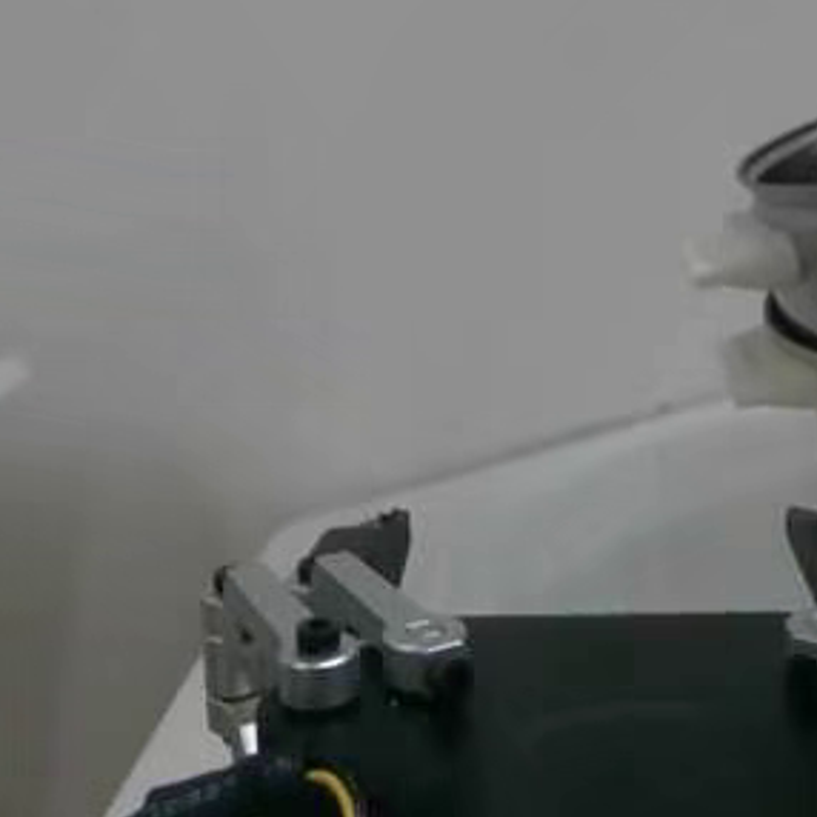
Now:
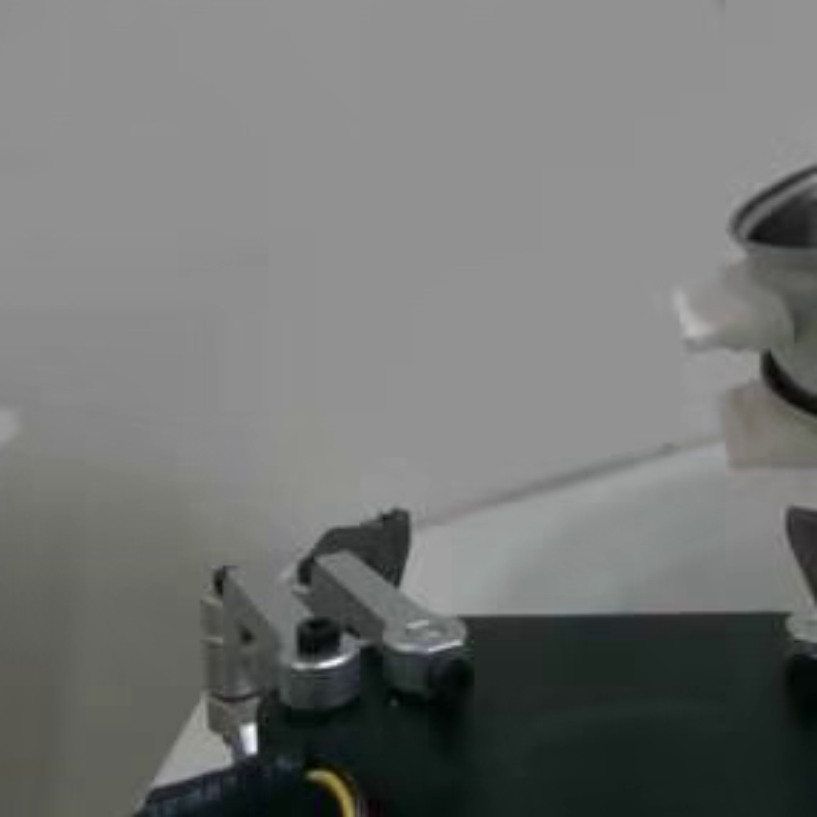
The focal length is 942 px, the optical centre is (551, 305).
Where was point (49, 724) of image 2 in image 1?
[52, 677]
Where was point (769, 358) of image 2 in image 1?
[773, 302]
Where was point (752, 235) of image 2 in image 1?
[760, 178]
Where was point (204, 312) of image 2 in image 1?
[207, 268]
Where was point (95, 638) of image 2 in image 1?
[97, 592]
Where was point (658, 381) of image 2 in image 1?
[658, 341]
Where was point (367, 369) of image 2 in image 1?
[369, 327]
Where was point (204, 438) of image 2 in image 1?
[206, 394]
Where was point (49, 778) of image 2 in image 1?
[52, 731]
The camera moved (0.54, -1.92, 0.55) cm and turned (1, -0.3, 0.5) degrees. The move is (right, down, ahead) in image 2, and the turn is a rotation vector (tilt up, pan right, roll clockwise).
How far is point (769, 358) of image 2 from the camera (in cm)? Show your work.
Same point in image 1: (773, 302)
Lens distortion: small
Without the rotation = (773, 302) rotated by (-1, 0.3, -0.5) degrees = (778, 316)
Parallax in y = 316 - 358 = -42 px
Pixels from centre = 316 - 305 = 11 px
Depth = (focal length × move down - pixels from centre × move ahead) / parallax = (942 × (-1.92) - 11 × 0.55) / (-42) = (-1808.64 - 6.05) / (-42) = -1814.69 / (-42) = 43.2 cm
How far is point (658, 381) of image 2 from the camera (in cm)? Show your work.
Same point in image 1: (658, 341)
Lens distortion: small
Without the rotation = (658, 341) rotated by (-1, 0.3, -0.5) degrees = (663, 357)
Parallax in y = 357 - 381 = -24 px
Pixels from centre = 357 - 305 = 52 px
Depth = (focal length × move down - pixels from centre × move ahead) / parallax = (942 × (-1.92) - 52 × 0.55) / (-24) = (-1808.64 - 28.6) / (-24) = -1837.24 / (-24) = 76.6 cm
